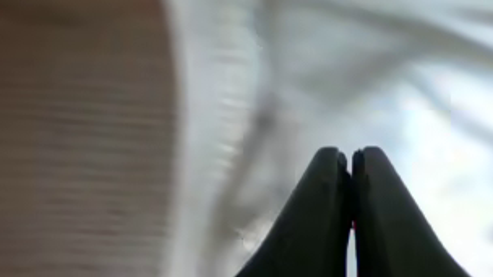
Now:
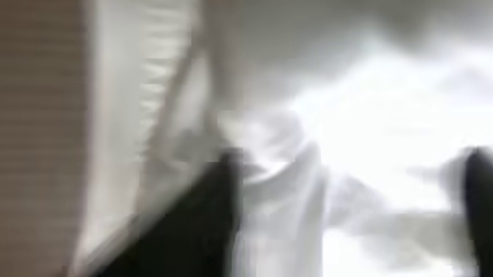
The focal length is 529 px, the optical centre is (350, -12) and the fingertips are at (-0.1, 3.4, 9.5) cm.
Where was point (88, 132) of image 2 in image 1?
[171, 203]
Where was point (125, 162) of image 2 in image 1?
[200, 225]
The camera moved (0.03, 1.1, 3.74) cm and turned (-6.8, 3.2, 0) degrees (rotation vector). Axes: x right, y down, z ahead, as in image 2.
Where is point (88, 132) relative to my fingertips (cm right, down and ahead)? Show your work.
Match in image 1: (171, 203)
Lens distortion: small
With the camera's turn undone = (171, 203) rotated by (6.8, -3.2, 0) degrees = (145, 136)
Parallax in x = 145 - 88 = 57 px
Pixels from centre = 145 - 350 = -205 px
Depth = (focal length * move right - pixels from centre * move ahead) / parallax = (529 * 0.03 - (-205) * 3.74) / 57 = (15.87 - (-766.7)) / 57 = 782.57 / 57 = 13.7 cm
Right of the camera = (x - centre x) * depth / focal length = (88 - 350) * 13.7 / 529 = -6.8 cm
Down from the camera = (y - centre y) * depth / focal length = (132 - (-12)) * 13.7 / 529 = 3.7 cm
Offset = (right, down, depth) - fingertips = (-6.8, 3.7, 13.7) - (-0.1, 3.4, 9.5) = (-6.7, 0.3, 4.2) cm
Would the fingertips close on that exact spot? no
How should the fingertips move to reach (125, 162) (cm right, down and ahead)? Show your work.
Match in image 1: (200, 225)
Lens distortion: small
With the camera's turn undone = (200, 225) rotated by (6.8, -3.2, 0) degrees = (175, 156)
Parallax in x = 175 - 125 = 50 px
Pixels from centre = 175 - 350 = -175 px
Depth = (focal length * move right - pixels from centre * move ahead) / parallax = (529 * 0.03 - (-175) * 3.74) / 50 = (15.87 - (-654.5)) / 50 = 670.37 / 50 = 13.4 cm
Right of the camera = (x - centre x) * depth / focal length = (125 - 350) * 13.4 / 529 = -5.7 cm
Down from the camera = (y - centre y) * depth / focal length = (162 - (-12)) * 13.4 / 529 = 4.4 cm
Offset = (right, down, depth) - fingertips = (-5.7, 4.4, 13.4) - (-0.1, 3.4, 9.5) = (-5.6, 1.0, 3.9) cm
Would the fingertips close on that exact spot? no
